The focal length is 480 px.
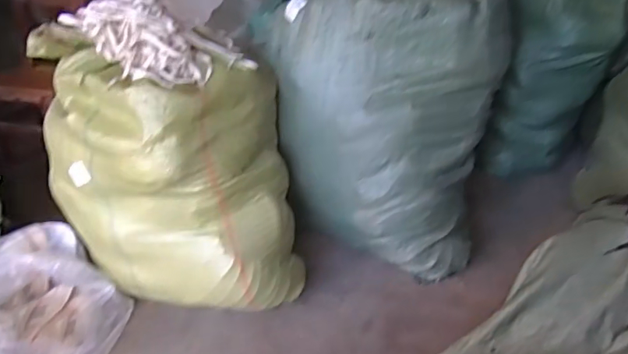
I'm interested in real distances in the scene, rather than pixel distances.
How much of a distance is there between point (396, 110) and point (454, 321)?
0.548 metres

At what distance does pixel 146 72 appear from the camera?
964 millimetres

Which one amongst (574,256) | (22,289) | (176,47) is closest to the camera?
(574,256)

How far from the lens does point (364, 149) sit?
1219 millimetres

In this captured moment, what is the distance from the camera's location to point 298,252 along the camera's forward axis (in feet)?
4.483

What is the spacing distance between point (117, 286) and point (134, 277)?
81 millimetres

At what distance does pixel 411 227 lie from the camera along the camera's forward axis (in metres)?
1.296

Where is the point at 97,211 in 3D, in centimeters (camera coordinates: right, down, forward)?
(-48.0, 7.8, 108.3)

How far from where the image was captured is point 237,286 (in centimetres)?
109.3

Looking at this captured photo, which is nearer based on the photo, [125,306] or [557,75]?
[125,306]

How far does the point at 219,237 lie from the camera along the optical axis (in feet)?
3.482

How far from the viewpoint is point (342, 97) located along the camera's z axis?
1200 mm

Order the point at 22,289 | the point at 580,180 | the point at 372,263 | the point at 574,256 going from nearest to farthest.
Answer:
1. the point at 574,256
2. the point at 22,289
3. the point at 372,263
4. the point at 580,180

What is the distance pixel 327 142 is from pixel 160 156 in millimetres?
454

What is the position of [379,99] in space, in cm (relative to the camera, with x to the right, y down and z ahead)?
(16.5, -19.1, 118.2)

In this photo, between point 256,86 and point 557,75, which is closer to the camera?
point 256,86

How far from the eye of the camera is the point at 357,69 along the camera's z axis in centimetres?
117.4

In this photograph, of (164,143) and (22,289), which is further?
(22,289)

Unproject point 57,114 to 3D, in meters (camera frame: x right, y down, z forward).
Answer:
(-0.545, -0.133, 1.052)

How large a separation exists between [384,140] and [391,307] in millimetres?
440

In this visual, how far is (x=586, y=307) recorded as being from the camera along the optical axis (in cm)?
88.0

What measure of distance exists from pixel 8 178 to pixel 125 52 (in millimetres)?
945

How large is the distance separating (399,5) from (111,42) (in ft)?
2.063
